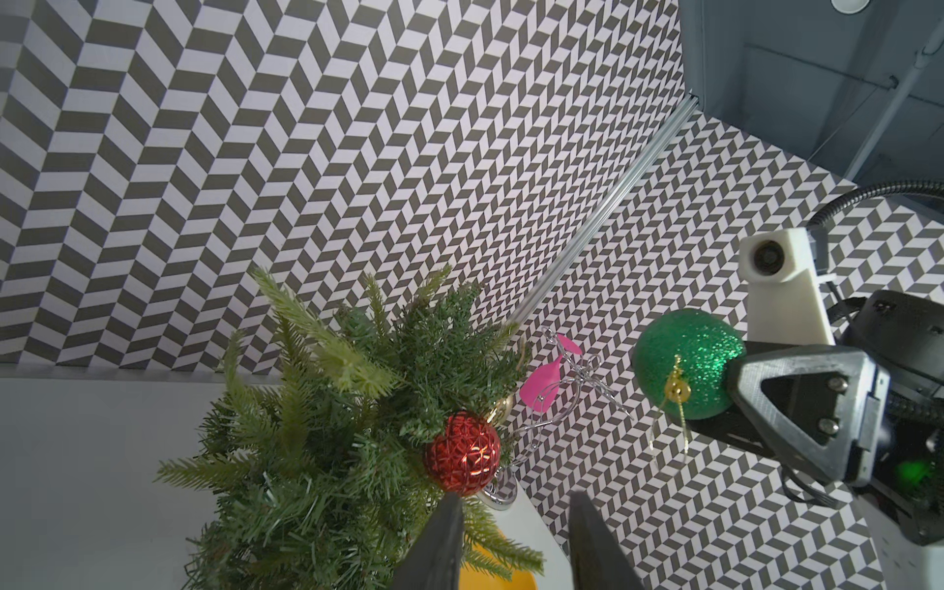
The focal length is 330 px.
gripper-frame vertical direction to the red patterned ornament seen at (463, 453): down
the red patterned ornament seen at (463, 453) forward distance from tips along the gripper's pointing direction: 3.7 in
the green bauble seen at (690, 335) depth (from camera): 6.7 in
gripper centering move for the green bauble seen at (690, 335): right by 3.9 in, up by 0.1 in
